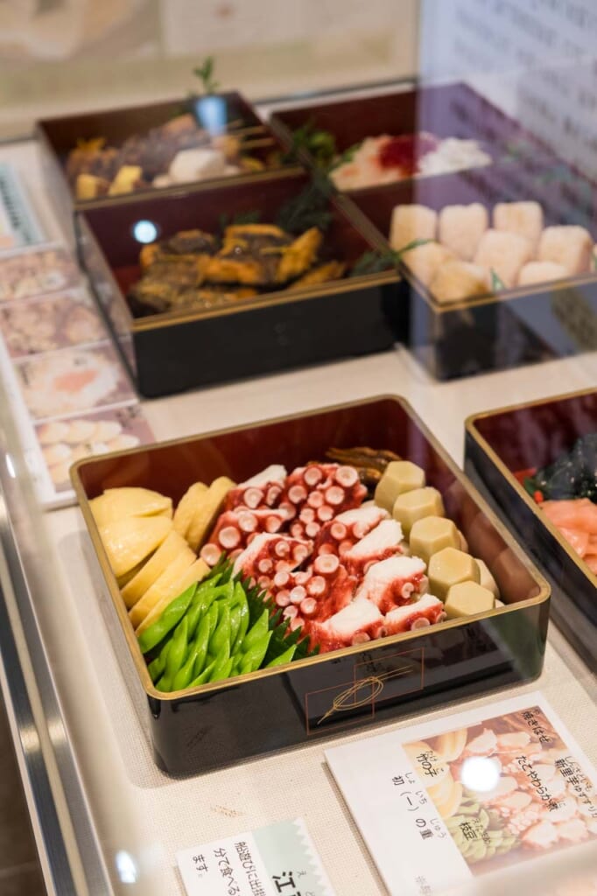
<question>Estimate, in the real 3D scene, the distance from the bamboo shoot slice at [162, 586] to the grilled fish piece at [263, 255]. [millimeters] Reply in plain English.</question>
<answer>Straight-line distance, the bamboo shoot slice at [162, 586] to the grilled fish piece at [263, 255]: 311 mm.</answer>
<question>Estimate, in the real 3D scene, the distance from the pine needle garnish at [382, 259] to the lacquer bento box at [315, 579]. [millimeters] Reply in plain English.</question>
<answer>Straight-line distance, the pine needle garnish at [382, 259] to the lacquer bento box at [315, 579]: 288 mm.</answer>
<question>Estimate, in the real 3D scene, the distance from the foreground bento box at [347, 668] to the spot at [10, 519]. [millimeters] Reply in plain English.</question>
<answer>Straight-line distance, the foreground bento box at [347, 668] to the spot at [10, 519]: 215 mm.</answer>
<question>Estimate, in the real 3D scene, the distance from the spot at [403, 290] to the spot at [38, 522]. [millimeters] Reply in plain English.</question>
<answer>Straight-line distance, the spot at [403, 290] to the spot at [38, 522]: 275 mm.</answer>
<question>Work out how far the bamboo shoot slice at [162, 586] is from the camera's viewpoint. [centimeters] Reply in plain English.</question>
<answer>The bamboo shoot slice at [162, 586] has a depth from the camera of 86.9 cm.</answer>
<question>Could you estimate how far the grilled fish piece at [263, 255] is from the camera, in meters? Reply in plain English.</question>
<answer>Looking through the camera, the grilled fish piece at [263, 255] is about 1.111 m away.</answer>
